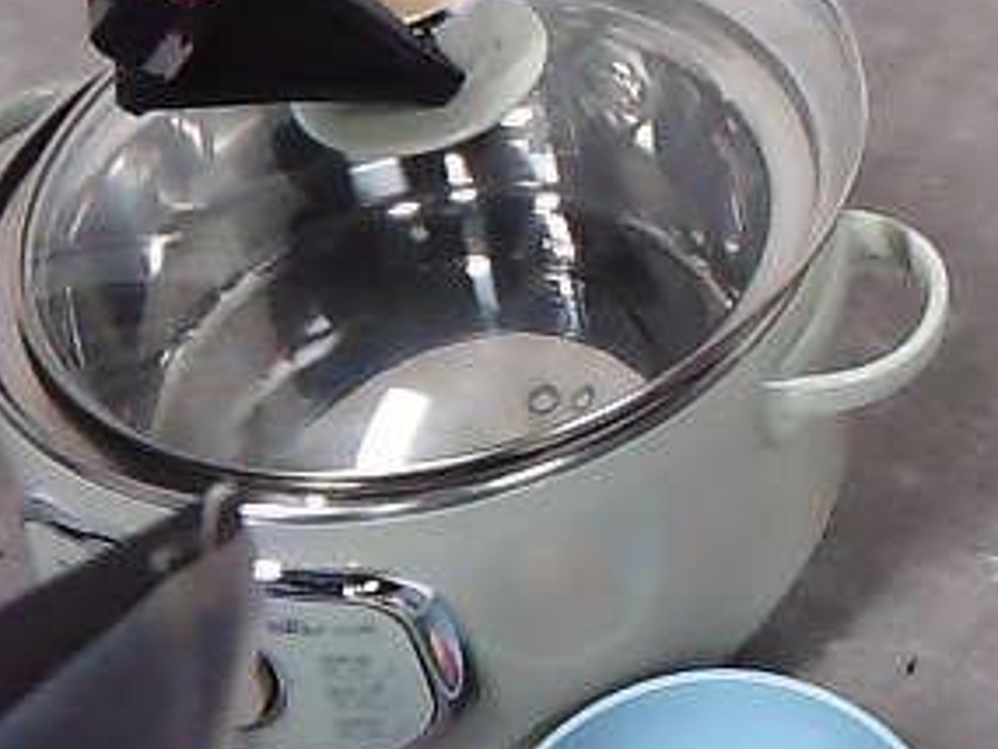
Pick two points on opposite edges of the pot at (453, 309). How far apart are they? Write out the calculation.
Actual span ≈ 22.9 cm
Edges: (29, 543), (856, 153)
Span in pixels = sqrt((856 - 29)^2 + (543 - 153)^2) = 914 px
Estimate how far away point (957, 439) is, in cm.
53.3
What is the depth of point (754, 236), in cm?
43.9
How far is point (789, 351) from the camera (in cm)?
40.1
